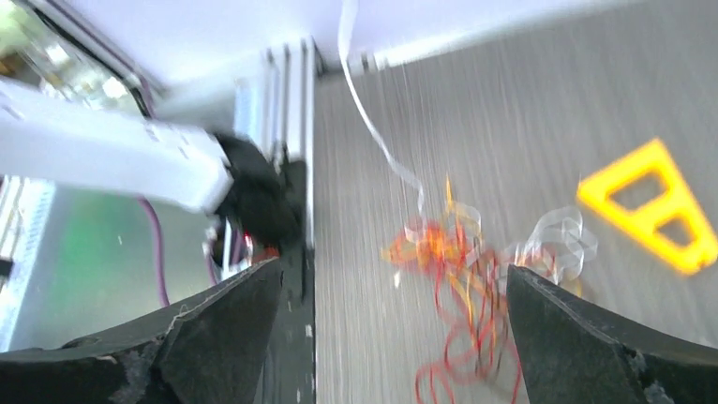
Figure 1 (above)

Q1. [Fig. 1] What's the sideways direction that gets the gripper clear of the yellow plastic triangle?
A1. left

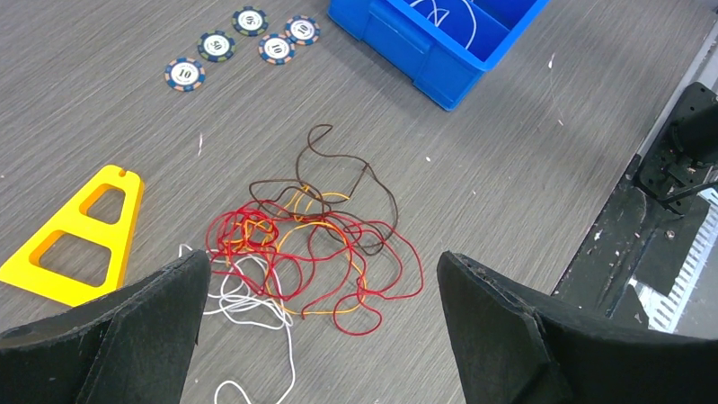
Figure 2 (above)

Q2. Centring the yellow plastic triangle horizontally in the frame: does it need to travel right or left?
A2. right

